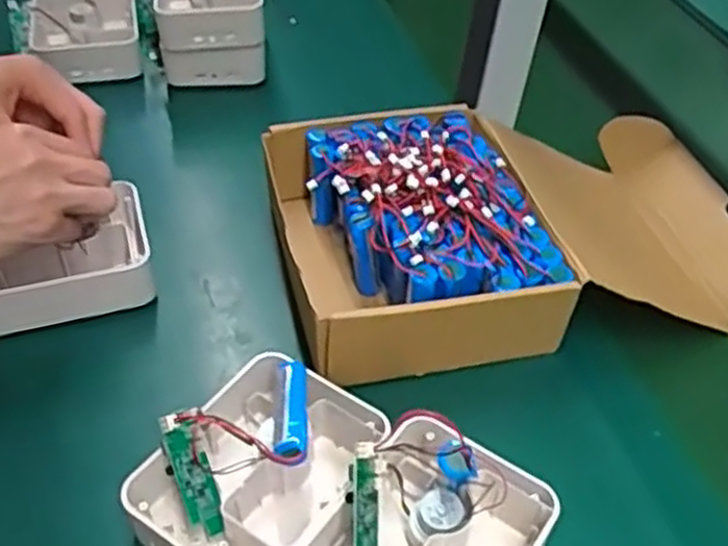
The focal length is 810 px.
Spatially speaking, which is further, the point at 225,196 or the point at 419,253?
the point at 225,196

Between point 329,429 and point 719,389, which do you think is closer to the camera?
point 329,429

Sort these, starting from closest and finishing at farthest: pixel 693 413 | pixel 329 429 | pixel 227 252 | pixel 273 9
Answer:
pixel 329 429
pixel 693 413
pixel 227 252
pixel 273 9

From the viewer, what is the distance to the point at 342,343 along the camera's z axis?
49.4cm

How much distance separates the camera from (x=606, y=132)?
70.6 cm

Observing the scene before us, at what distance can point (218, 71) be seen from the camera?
29.90 inches

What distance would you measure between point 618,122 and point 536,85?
9.8 centimetres

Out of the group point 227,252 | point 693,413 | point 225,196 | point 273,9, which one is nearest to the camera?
point 693,413

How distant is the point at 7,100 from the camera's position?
0.557 meters

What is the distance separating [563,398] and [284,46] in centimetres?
48.4

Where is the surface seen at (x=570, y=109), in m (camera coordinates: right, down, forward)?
(0.176, -0.139, 0.684)

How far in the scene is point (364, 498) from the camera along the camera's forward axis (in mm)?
413

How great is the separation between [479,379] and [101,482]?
249mm

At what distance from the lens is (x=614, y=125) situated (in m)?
0.706

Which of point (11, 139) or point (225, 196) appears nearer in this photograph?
point (11, 139)

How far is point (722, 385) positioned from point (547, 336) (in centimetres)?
13.3

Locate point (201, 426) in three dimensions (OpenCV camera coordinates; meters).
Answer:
(-0.088, 0.084, 0.441)

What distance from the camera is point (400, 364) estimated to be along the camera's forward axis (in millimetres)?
520

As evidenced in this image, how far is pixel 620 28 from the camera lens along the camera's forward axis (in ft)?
3.529

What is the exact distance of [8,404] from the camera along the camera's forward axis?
0.530 metres

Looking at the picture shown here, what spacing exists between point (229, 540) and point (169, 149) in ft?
1.367

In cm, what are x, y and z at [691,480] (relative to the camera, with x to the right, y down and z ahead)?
(20.6, 13.1, 50.3)

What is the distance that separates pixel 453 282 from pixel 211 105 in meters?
0.385
